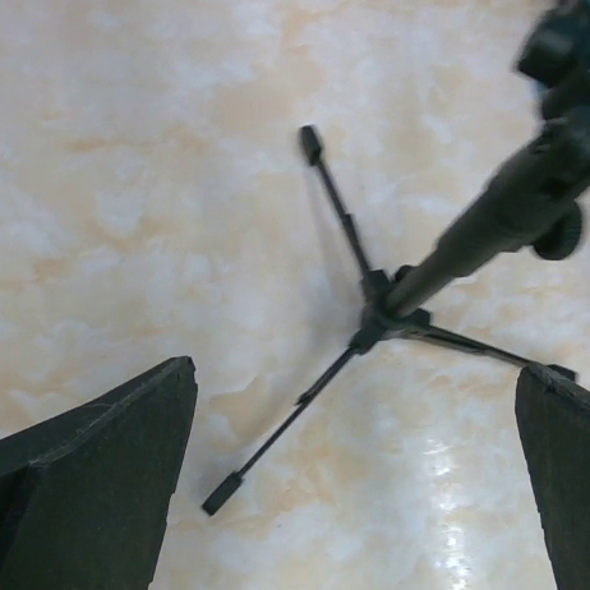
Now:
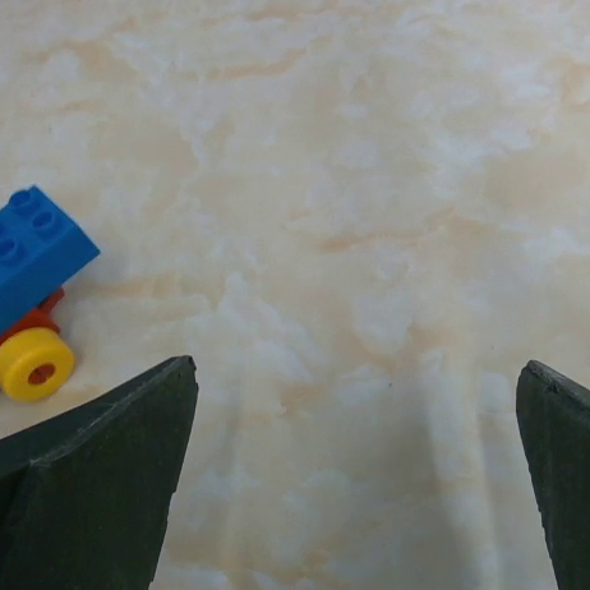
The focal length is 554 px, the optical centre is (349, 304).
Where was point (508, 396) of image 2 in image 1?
[207, 271]
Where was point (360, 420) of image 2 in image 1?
[97, 285]
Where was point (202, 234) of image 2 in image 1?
out of view
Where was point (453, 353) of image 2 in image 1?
[172, 239]
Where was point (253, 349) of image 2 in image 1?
[9, 228]
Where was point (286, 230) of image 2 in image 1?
[39, 128]
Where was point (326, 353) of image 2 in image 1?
[71, 234]
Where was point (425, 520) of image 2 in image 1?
[140, 352]
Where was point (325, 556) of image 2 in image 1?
[66, 376]
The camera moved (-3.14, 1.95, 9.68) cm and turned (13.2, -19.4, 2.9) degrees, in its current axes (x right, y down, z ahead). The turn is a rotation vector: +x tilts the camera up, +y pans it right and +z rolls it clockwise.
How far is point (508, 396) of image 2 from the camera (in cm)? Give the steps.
In image 1: (207, 271)
Lens distortion: small
With the camera's turn undone = (207, 271) rotated by (-13.2, 19.4, -2.9) degrees = (400, 402)
Parallax in x = 400 - 508 = -108 px
Pixels from centre = 400 - 349 = 51 px
Depth = (focal length * move right - pixels from centre * move ahead) / parallax = (554 * (-3.14) - 51 * 9.68) / (-108) = (-1739.56 - 493.68) / (-108) = -2233.24 / (-108) = 20.7 cm
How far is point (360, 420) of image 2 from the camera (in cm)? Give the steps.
In image 1: (97, 285)
Lens distortion: small
With the camera's turn undone = (97, 285) rotated by (-13.2, 19.4, -2.9) degrees = (300, 419)
Parallax in x = 300 - 360 = -60 px
Pixels from centre = 300 - 349 = -49 px
Depth = (focal length * move right - pixels from centre * move ahead) / parallax = (554 * (-3.14) - (-49) * 9.68) / (-60) = (-1739.56 - (-474.32)) / (-60) = -1265.24 / (-60) = 21.1 cm
